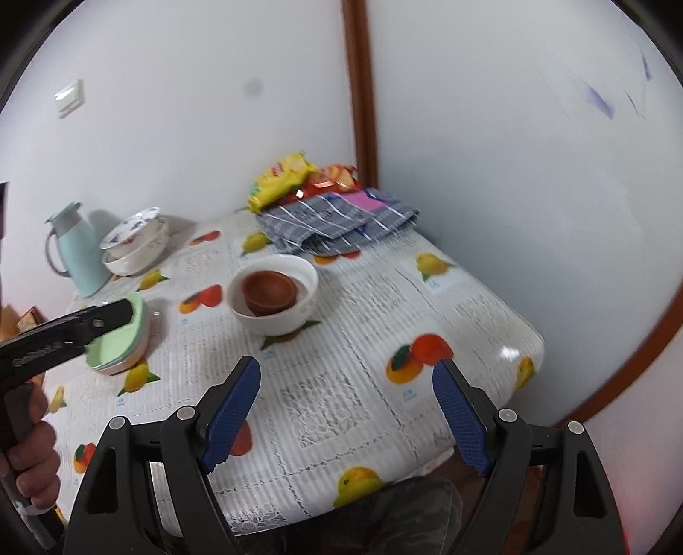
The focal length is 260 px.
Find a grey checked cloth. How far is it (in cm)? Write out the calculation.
Position in the image: (331, 224)
Edge pixels: (269, 237), (413, 208)
Apparent span = sqrt((413 - 269)**2 + (237 - 208)**2) = 147 px
Physical span ~ 27.6 cm
Depth = focal length * physical span / apparent span = 260 * 27.6 / 147 = 48.8 cm
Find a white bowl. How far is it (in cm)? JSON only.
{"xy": [288, 320], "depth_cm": 29.2}
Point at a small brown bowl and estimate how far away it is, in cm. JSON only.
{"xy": [269, 291], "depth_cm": 32.4}
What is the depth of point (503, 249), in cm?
43.4
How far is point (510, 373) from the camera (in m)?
0.264
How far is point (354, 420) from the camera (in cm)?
24.2
